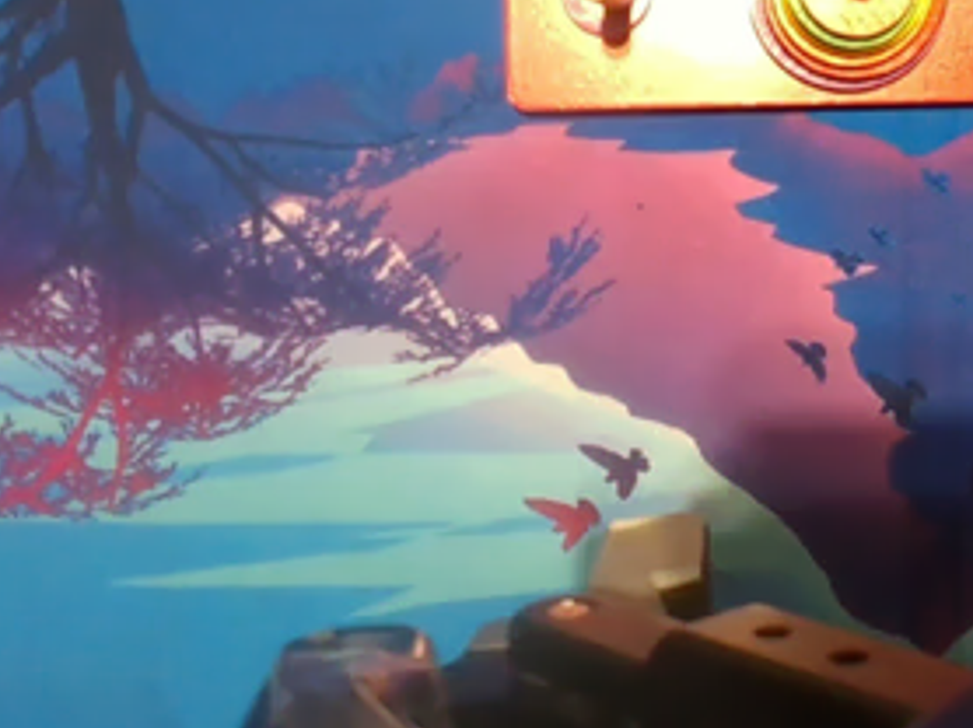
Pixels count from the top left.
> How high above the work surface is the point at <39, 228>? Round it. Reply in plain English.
It's 0 in up.
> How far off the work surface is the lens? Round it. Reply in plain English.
It's 17 in up.
